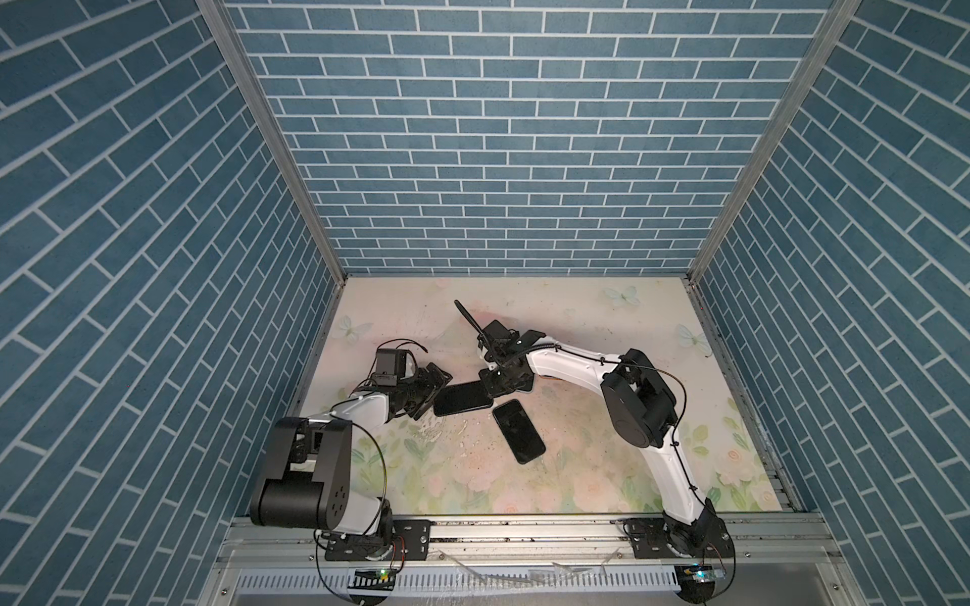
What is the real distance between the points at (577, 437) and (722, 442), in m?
0.35
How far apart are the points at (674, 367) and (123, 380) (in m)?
1.14
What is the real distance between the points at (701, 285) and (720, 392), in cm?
41.7
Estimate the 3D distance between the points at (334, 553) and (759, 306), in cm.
113.4
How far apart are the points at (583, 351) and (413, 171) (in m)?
0.67
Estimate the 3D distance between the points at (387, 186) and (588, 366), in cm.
75.1
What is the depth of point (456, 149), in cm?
94.1
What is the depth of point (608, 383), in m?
0.56
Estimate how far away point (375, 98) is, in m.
0.85
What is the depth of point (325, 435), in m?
0.47
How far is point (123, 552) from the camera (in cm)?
55.4
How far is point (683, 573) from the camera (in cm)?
74.7
